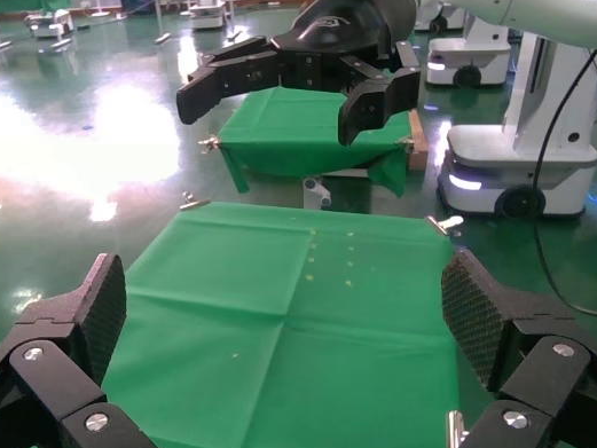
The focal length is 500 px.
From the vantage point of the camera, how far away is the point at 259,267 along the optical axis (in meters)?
0.969

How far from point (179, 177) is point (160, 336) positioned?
231.3 centimetres

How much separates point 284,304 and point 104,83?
4.350 m

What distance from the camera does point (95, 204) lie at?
8.735 feet

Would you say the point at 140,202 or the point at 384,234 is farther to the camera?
the point at 140,202

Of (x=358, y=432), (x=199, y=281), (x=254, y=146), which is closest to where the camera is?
(x=358, y=432)

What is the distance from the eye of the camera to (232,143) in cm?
155.0

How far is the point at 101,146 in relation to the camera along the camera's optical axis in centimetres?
334.3

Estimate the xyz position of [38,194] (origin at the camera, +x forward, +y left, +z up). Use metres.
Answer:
(2.734, 1.494, 0.173)

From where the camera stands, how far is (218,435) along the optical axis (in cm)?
63.4

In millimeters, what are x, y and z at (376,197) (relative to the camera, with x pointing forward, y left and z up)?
(2597, -388, 132)

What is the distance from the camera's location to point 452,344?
32.45 inches

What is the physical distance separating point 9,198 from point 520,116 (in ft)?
8.572

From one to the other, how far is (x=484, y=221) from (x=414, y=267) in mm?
1518

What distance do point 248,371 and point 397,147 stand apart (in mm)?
1014

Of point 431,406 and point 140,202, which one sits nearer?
point 431,406

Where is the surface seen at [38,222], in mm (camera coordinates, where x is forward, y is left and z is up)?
(2488, 1362, 7)

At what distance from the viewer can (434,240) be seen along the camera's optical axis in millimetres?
1100

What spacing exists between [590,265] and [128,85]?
3916 mm

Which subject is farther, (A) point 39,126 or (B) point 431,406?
(A) point 39,126

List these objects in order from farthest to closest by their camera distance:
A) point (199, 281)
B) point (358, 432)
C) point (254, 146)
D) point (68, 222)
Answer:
point (68, 222), point (254, 146), point (199, 281), point (358, 432)

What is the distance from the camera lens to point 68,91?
14.130 feet

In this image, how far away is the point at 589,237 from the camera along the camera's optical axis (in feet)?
7.415
